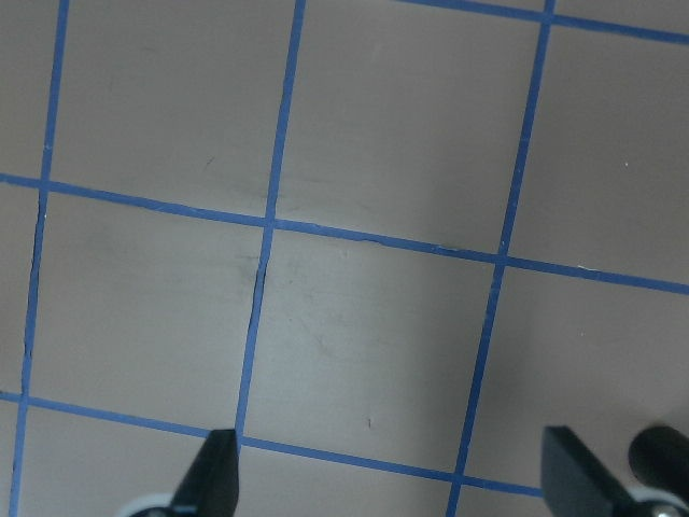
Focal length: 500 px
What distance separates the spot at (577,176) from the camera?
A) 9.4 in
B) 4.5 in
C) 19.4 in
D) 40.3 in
C

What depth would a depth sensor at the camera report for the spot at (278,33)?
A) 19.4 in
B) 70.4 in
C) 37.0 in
A

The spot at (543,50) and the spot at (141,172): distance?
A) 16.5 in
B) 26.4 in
A

